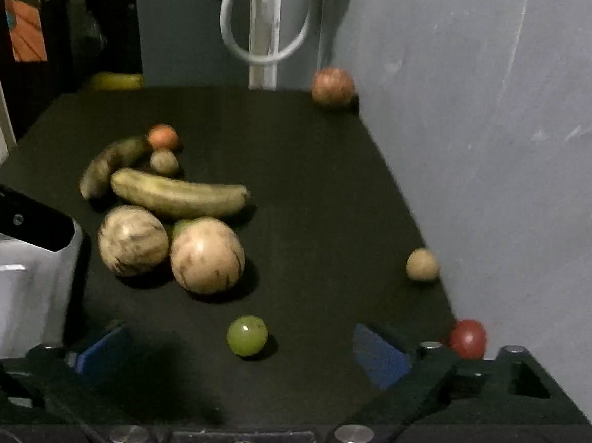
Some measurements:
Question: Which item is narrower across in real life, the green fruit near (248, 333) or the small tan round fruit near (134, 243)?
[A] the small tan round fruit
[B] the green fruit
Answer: B

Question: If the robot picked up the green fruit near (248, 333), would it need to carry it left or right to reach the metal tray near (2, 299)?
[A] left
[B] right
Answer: A

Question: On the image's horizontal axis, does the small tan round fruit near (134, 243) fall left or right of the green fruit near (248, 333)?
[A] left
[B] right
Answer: A

